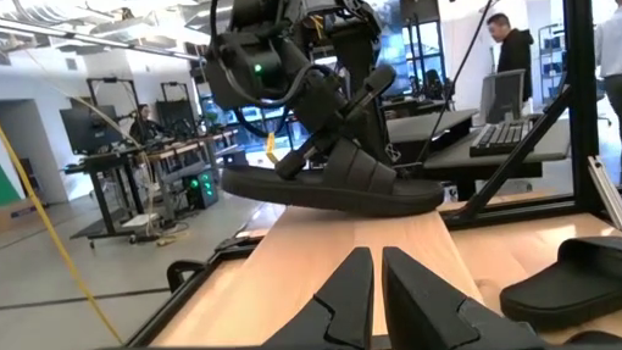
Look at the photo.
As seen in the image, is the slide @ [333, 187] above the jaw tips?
Yes.
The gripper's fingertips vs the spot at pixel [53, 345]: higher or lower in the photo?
Higher.
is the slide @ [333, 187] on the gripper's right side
No.
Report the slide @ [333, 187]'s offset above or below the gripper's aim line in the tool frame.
Down by 0.094 m.
